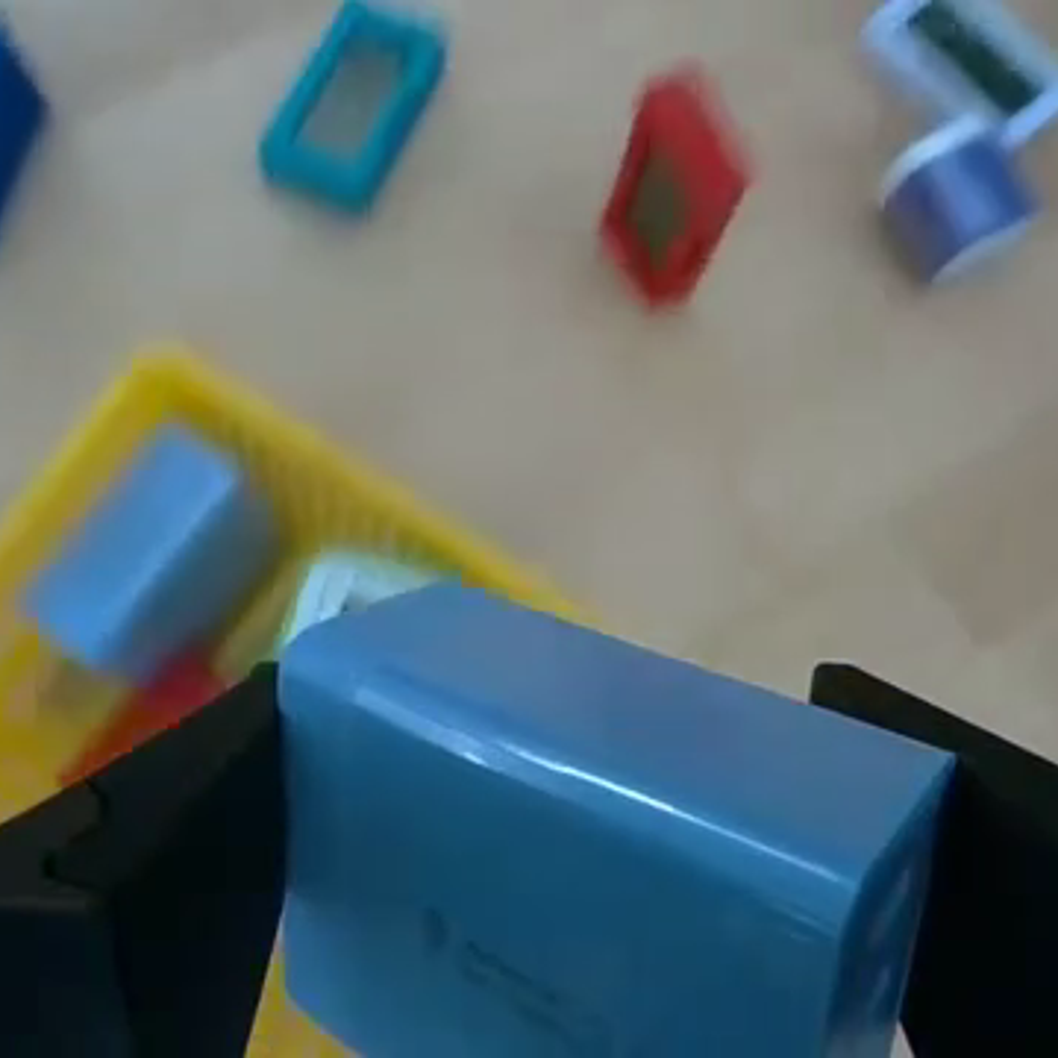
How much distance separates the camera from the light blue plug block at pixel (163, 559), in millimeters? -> 210 mm
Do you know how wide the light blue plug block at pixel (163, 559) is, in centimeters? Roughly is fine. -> 5 cm
